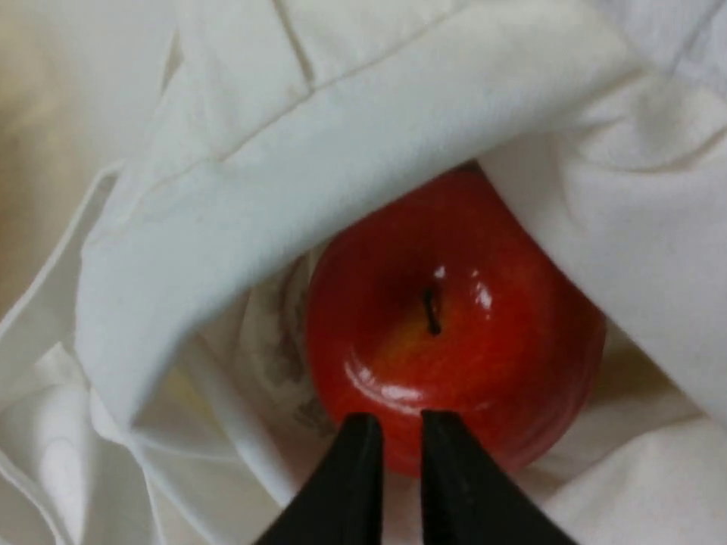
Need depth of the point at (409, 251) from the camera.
It's 17.7 cm away.

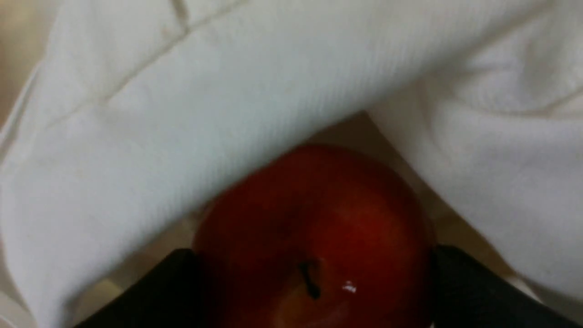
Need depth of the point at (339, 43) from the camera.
It's 9.4 cm away.

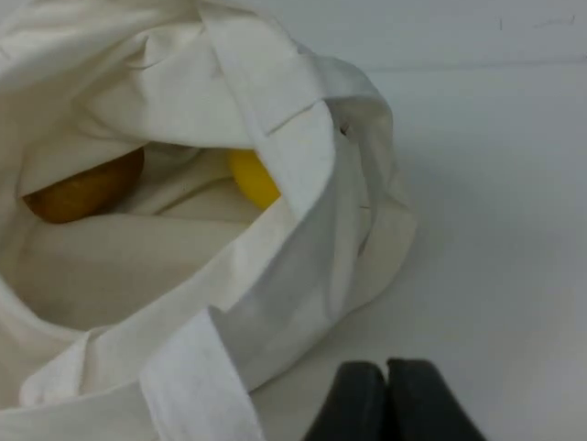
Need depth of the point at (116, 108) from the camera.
It's 36.8 cm away.

